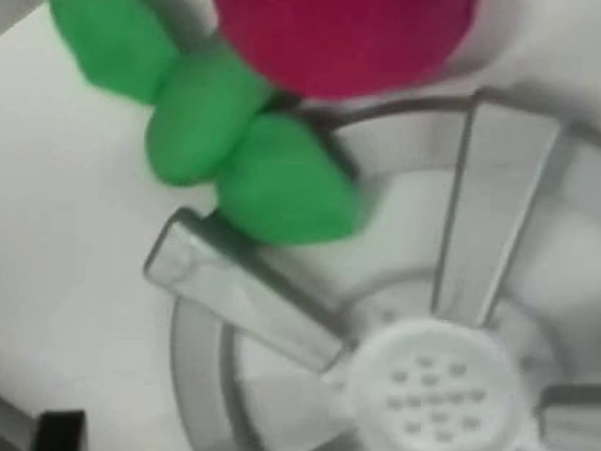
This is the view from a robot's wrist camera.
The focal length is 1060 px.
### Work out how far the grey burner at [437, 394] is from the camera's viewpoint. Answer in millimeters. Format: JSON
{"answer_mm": 243}

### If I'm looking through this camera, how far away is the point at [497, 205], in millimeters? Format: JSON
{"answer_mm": 218}

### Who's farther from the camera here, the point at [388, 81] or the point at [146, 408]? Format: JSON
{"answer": "point at [146, 408]"}

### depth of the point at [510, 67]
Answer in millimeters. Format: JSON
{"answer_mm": 230}

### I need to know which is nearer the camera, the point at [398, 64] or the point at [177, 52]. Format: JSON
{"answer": "point at [398, 64]"}

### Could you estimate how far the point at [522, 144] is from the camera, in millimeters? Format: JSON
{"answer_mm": 213}

